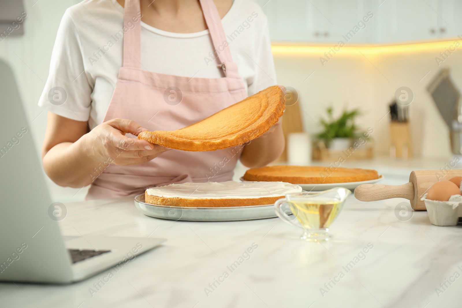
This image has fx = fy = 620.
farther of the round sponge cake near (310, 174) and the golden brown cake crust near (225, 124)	the round sponge cake
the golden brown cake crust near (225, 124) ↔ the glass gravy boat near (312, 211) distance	278 millimetres
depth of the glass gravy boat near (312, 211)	862 millimetres
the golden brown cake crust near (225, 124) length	252 millimetres
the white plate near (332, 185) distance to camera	1138 millimetres
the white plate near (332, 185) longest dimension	262 millimetres
